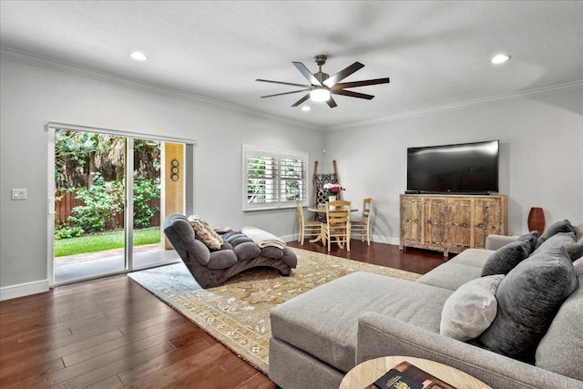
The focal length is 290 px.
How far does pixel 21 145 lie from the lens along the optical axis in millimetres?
3283

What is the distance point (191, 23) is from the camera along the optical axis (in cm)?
269

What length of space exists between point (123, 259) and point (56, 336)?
245 centimetres

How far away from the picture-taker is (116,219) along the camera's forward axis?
481cm

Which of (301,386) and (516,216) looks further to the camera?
(516,216)

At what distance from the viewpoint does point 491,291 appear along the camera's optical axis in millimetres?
1311

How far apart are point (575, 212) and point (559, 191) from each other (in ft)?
1.17

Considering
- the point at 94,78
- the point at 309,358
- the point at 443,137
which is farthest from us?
the point at 443,137

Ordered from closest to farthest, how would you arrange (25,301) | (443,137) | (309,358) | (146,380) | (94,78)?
(309,358)
(146,380)
(25,301)
(94,78)
(443,137)

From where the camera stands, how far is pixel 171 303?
296 cm

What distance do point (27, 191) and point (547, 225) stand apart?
7.17m

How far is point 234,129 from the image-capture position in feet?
17.7

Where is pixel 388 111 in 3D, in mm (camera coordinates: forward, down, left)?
(5812, -1683, -1970)

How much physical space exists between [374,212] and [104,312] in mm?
5295

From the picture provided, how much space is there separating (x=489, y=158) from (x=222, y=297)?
479 centimetres

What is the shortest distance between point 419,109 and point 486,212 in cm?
230

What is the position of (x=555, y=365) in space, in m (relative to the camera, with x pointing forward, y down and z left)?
(0.92, 0.55, -0.85)

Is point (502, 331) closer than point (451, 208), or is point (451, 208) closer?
point (502, 331)

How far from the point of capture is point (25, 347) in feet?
7.20

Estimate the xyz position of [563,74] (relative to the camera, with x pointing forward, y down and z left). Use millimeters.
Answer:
(3896, -1637, -3702)

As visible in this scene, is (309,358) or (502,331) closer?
(502,331)

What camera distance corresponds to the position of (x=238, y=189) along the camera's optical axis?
5465 mm

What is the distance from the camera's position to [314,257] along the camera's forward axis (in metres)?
4.85
